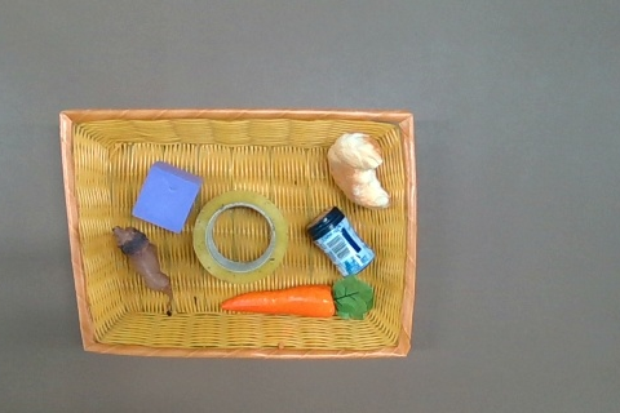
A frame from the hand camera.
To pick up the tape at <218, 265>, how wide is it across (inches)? Close to 4.4 inches.
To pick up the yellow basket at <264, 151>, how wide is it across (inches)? Close to 15.5 inches.
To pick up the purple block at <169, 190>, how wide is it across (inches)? Close to 2.4 inches.
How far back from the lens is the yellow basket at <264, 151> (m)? Roughly 0.614 meters.
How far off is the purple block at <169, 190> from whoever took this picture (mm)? It's about 566 millimeters away.
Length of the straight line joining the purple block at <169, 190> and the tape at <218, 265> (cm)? Best guess: 10.6 centimeters.
